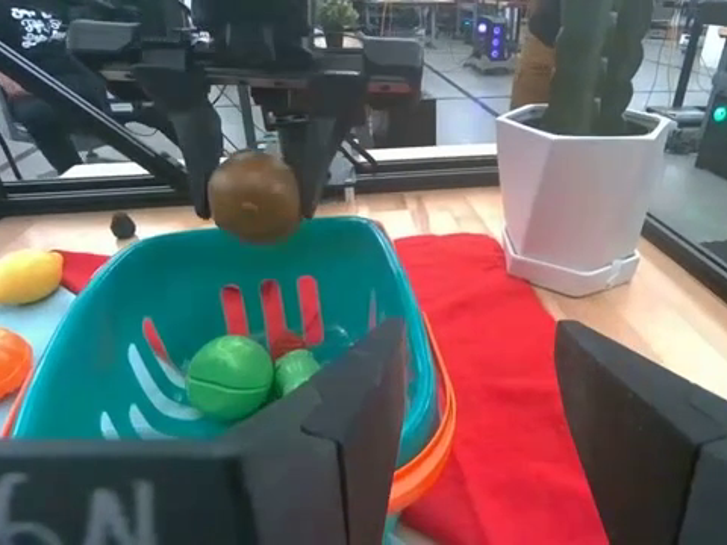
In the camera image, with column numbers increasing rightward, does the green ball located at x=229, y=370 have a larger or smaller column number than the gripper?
smaller

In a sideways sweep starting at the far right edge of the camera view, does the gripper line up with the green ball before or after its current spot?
after

